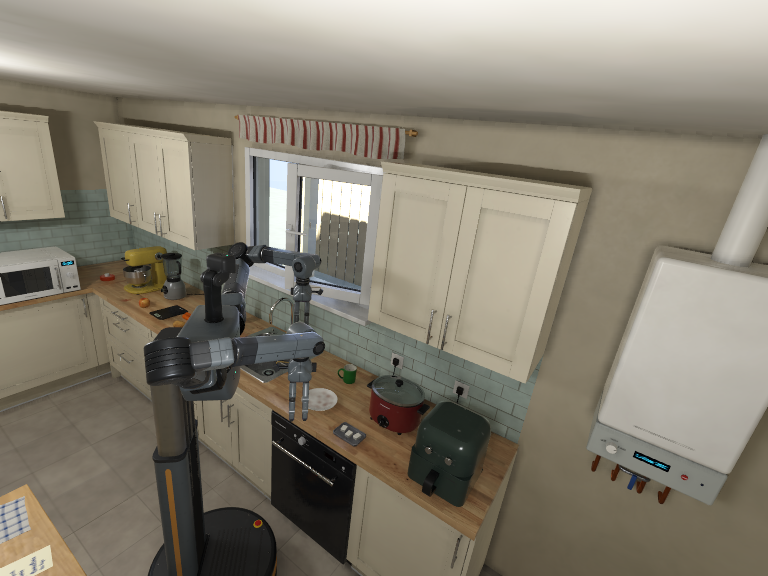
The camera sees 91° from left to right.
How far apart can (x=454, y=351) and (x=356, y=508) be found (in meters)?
0.984

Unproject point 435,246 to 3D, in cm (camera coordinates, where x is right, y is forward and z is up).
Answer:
(22.1, 161.5, 17.8)

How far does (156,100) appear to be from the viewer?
10.153 ft

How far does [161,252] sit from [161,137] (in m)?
1.034

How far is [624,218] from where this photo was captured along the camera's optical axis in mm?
1485

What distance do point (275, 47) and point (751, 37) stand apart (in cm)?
75.1

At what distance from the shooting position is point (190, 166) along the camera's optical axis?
2.485 meters

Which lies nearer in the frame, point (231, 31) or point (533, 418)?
point (231, 31)

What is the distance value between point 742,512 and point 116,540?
308.5cm

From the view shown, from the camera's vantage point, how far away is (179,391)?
1.444 metres

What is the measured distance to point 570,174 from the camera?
155.4 centimetres

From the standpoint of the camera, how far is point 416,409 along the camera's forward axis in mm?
1902

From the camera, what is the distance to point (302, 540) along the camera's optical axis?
228.8 centimetres

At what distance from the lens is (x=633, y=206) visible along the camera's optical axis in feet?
4.788

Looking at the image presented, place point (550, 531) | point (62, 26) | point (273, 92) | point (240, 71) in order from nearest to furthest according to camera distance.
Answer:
point (62, 26) → point (240, 71) → point (273, 92) → point (550, 531)

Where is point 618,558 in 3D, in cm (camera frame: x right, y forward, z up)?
(112.6, 181.0, -129.9)

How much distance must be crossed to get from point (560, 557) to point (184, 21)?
263.1 centimetres

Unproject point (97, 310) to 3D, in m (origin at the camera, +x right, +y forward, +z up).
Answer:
(-2.495, 3.281, -0.196)

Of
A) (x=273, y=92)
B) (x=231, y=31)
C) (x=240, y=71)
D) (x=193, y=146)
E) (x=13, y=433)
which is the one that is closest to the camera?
(x=231, y=31)

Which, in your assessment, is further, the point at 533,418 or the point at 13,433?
the point at 13,433

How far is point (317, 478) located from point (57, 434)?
2.244 metres

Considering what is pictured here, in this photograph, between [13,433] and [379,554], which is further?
[13,433]

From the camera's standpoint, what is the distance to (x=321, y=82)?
1.149 metres
